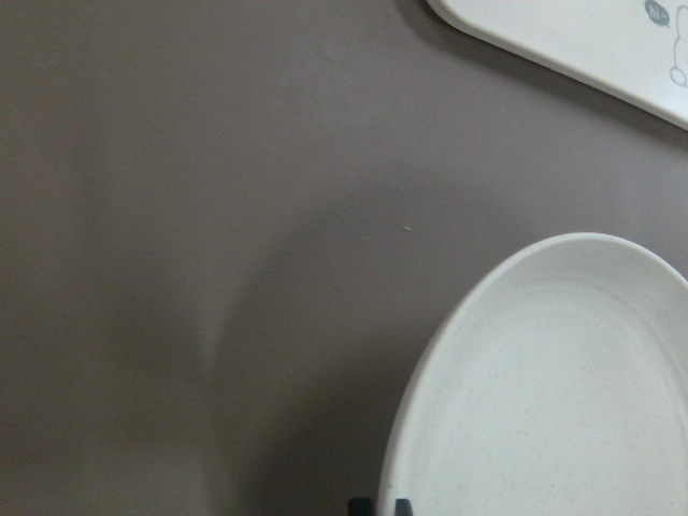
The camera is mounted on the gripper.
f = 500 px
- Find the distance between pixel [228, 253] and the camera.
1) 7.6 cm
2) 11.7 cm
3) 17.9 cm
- 3
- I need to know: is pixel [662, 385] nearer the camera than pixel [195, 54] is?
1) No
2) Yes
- 1
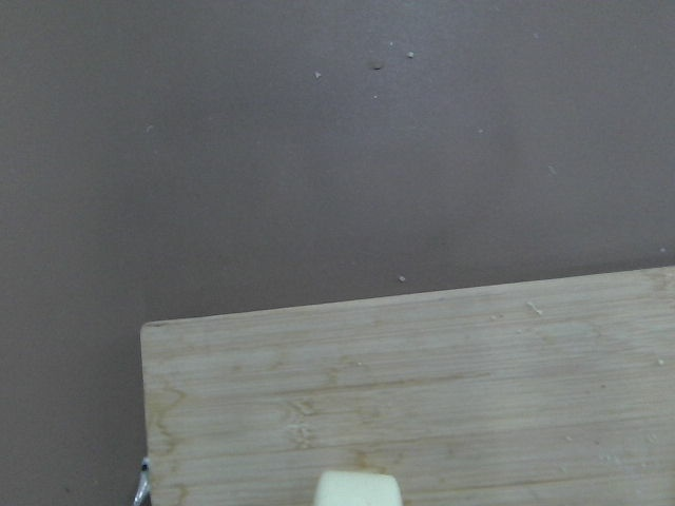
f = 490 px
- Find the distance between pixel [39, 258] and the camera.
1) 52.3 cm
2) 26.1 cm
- 2
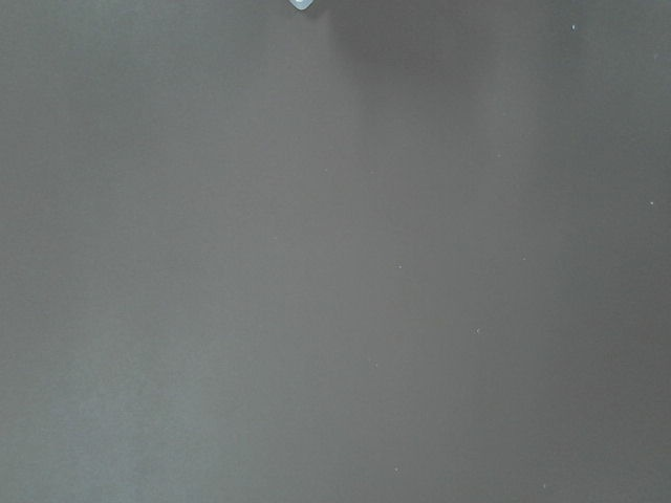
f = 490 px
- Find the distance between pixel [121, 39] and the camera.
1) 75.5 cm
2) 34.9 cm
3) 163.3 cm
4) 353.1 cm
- 2
